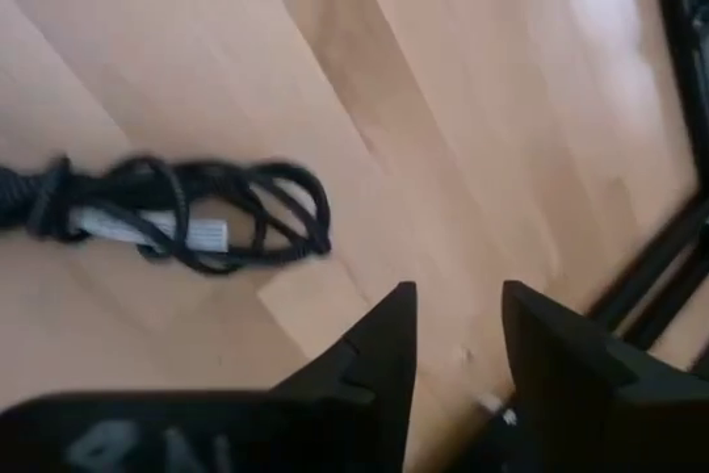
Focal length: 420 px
How far must the fingertips go to be at the white label at pixel [89, 218]? Use mm.
140

